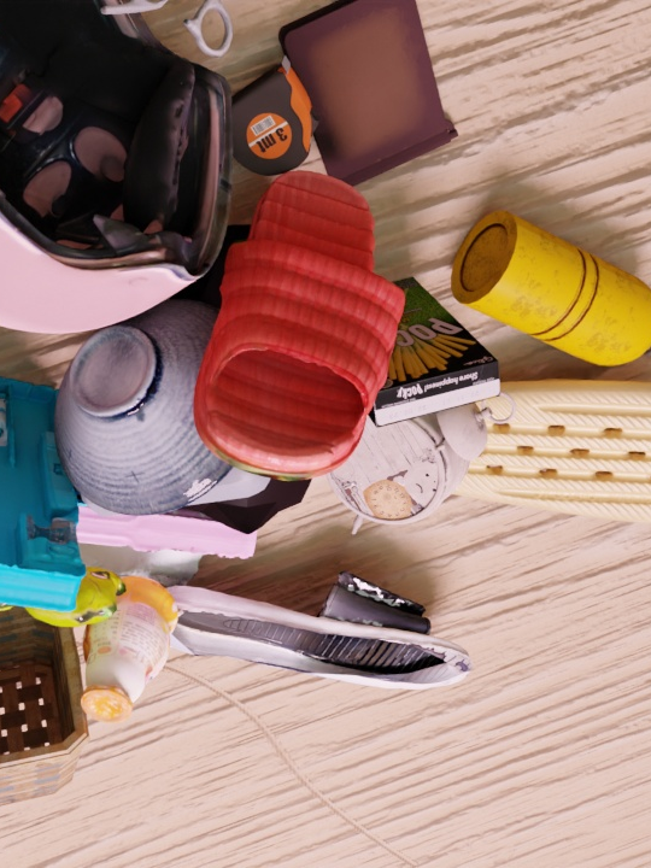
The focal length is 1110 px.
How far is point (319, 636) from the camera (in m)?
0.853
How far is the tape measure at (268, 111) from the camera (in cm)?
70.1
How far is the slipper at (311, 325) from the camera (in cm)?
61.9
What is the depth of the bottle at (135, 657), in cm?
78.7
